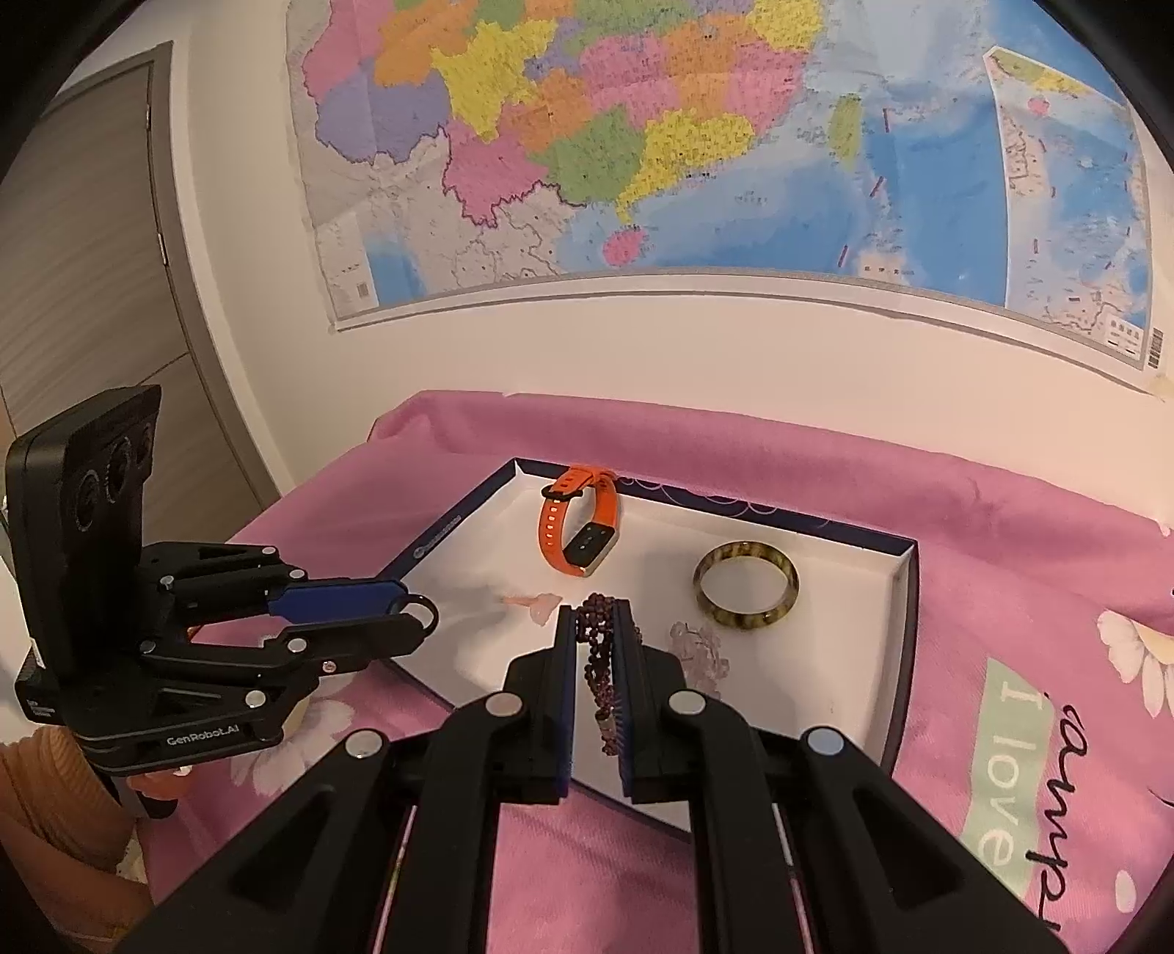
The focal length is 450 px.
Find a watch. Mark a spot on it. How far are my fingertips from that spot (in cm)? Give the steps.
Where the fingertips would meet: pixel (592, 632), depth ~ 12.9 cm
Watch: pixel (593, 541), depth ~ 29.1 cm
Forward = object depth - fingertip depth = 29.1 - 12.9 = 16.2 cm
Right of the fingertips ~ 0.1 cm
Down from the fingertips ~ -1.5 cm
Total distance = sqrt(forward**2 + right**2 + down**2) = sqrt(16.2**2 + 0.1**2 + (-1.5)**2) = 16.3 cm
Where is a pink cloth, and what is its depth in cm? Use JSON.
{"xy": [560, 862], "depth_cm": 14.6}
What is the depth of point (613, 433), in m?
0.38
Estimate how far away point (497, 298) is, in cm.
39.3
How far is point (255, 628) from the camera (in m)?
0.28
